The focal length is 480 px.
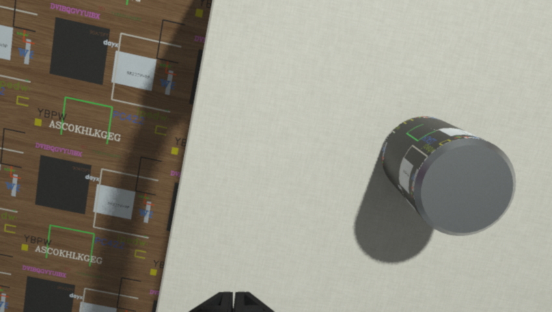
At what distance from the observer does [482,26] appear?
1.380ft

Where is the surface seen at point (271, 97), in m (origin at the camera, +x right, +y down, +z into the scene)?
(-0.004, -0.054, 0.433)

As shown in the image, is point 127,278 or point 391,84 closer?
point 391,84

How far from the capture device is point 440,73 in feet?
1.409

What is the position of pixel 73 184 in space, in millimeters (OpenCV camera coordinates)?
(-504, 72, 1184)

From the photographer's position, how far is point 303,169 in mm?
449

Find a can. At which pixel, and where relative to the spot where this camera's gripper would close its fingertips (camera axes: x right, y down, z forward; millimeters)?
(449, 175), offset (137, -38, 178)

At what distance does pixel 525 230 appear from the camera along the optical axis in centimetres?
46.6

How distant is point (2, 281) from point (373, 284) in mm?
1133

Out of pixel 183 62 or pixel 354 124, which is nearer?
pixel 354 124

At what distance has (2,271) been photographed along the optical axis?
1236 mm

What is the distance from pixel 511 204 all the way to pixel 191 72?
0.826 m

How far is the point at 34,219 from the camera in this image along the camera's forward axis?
1204 millimetres

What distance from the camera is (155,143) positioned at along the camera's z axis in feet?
3.813

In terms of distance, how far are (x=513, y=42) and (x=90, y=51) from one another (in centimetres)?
95.1

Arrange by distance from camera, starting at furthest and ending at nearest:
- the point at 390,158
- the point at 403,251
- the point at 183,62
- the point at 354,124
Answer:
the point at 183,62 → the point at 403,251 → the point at 354,124 → the point at 390,158

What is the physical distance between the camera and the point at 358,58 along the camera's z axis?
42.6 cm

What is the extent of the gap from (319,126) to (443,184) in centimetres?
13.7
